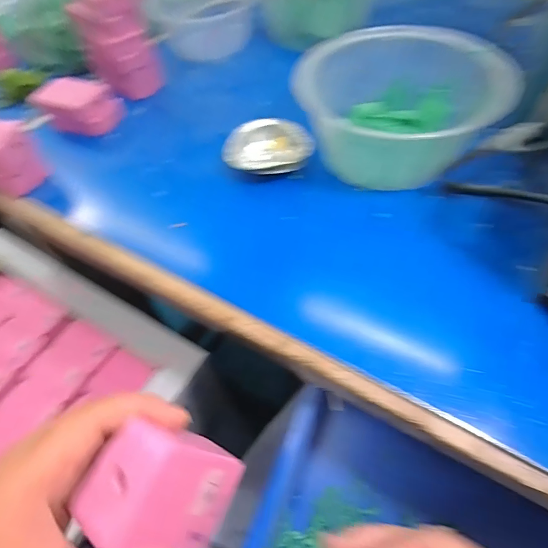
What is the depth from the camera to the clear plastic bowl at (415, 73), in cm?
34.2
